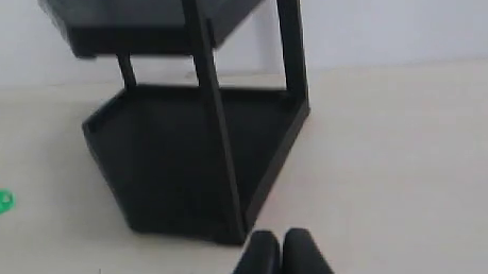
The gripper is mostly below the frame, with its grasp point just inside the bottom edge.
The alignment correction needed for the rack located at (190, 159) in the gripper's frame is 8.7 centimetres to the left and 13.7 centimetres down.
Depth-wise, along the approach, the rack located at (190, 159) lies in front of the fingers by 36.9 centimetres.
